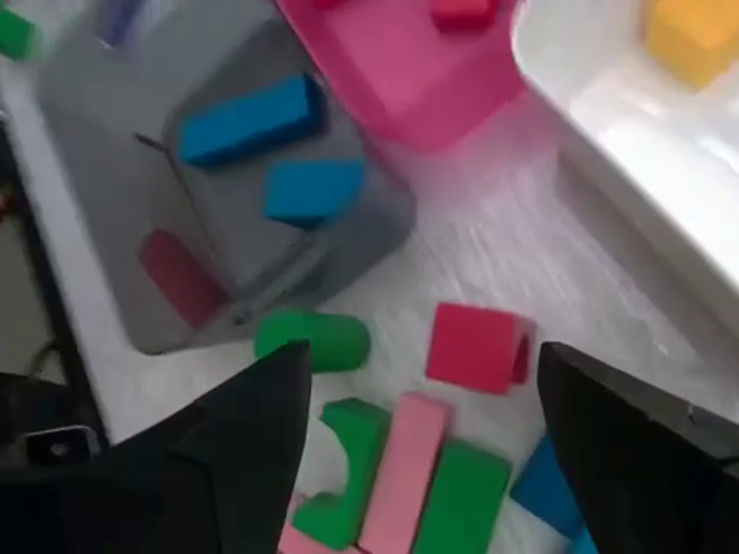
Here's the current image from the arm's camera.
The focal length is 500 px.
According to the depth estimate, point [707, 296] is 192 mm from the camera.
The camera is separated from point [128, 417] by 340 mm.
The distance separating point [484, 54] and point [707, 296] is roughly 130 mm.
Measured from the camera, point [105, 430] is 346 mm away.
